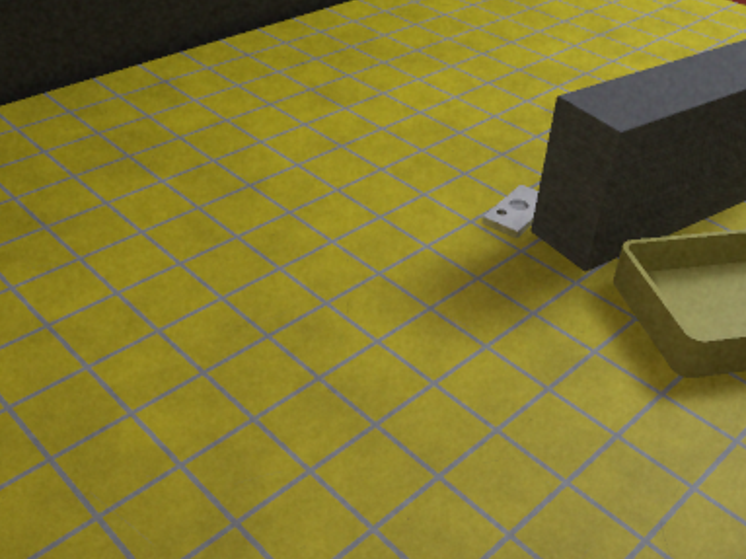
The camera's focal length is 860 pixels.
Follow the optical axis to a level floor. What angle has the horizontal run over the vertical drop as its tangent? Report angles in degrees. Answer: ~51 degrees
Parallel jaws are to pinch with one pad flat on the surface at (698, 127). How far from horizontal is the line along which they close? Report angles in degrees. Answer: ~0 degrees
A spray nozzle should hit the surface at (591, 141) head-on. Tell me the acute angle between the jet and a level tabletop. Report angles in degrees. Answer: ~0 degrees
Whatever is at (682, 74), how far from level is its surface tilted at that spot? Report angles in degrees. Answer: ~0 degrees
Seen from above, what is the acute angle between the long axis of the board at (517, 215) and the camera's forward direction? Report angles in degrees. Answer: ~35 degrees
